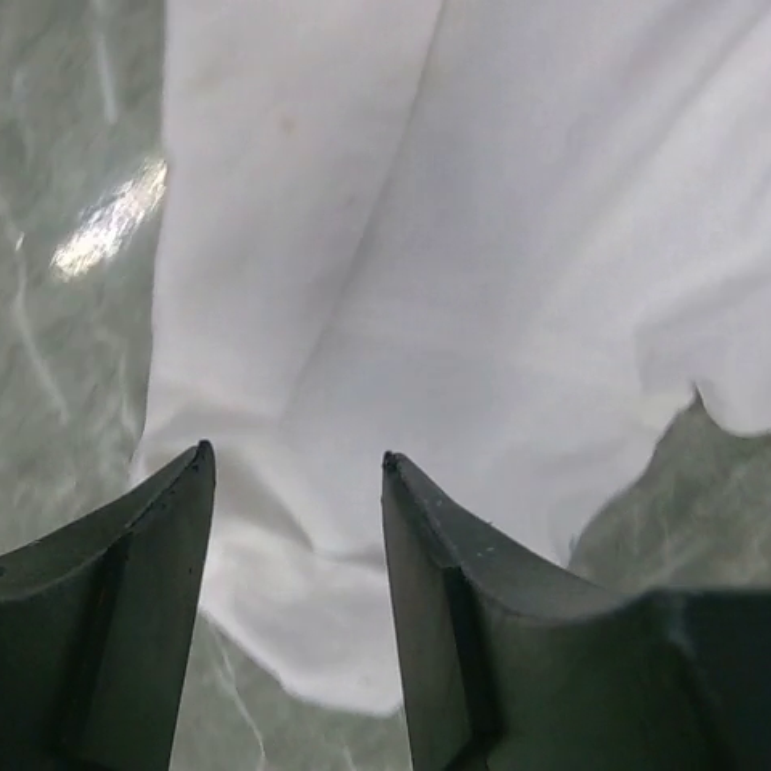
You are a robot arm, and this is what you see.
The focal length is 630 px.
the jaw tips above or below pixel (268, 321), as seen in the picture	below
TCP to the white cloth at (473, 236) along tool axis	9.4 cm
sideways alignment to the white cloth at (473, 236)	right 5.5 cm
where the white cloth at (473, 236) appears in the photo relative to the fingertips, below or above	above
